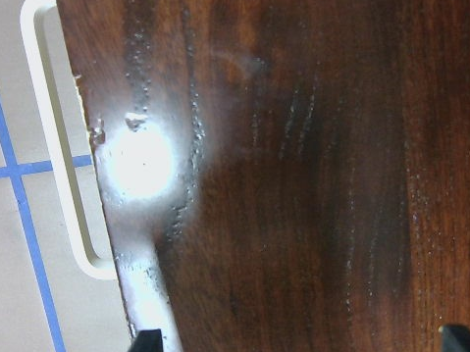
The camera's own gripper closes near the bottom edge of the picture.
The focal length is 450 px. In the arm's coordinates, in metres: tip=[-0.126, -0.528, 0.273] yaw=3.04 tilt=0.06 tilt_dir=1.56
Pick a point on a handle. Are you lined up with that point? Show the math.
Handle: at (41, 0)
Where the gripper would land: (288, 266)
Error right in the image ≈ -0.126 m
Error up in the image ≈ 0.136 m
Image right, in the arm's axes = (cos(yaw), sin(yaw)) = (cos(3.04), sin(3.04)) = (-0.995, 0.101)
Image up, in the arm's axes = (-sin(yaw), cos(yaw)) = (-0.101, -0.995)
Move = error right · image right + error up · image up = -0.126 · (-0.995, 0.101) + 0.136 · (-0.101, -0.995) = (0.112, -0.148) m
New position = tip + move = (-0.126, -0.528) + (0.112, -0.148) = (-0.014, -0.676) m
Length of the move = √(0.112² + (-0.148)²) = 0.186 m
Lined up (within 0.02 m)? 0.186 ≥ 0.02, so no
